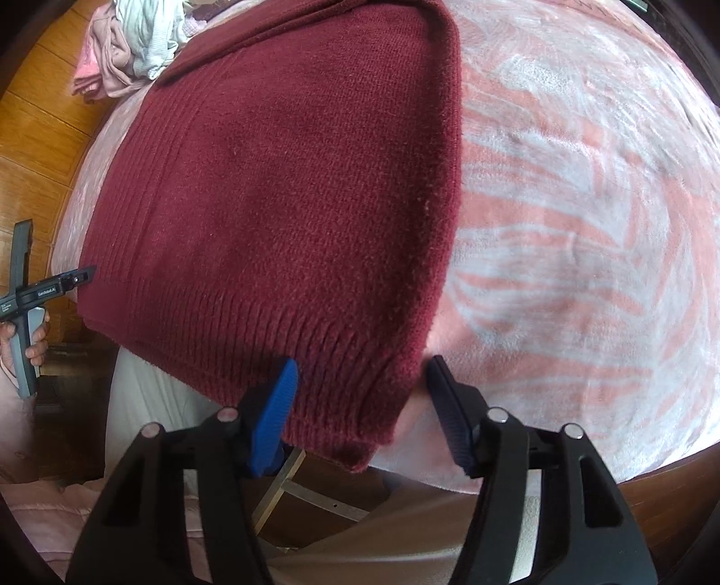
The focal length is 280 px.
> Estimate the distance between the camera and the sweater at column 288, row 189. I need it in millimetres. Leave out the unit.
144
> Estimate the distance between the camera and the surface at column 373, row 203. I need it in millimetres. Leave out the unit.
124
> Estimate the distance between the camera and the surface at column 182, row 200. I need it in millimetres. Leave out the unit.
178
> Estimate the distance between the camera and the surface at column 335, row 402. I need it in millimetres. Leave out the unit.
112
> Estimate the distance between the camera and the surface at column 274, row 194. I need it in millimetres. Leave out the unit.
147
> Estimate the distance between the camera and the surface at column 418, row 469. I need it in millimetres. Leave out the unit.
109
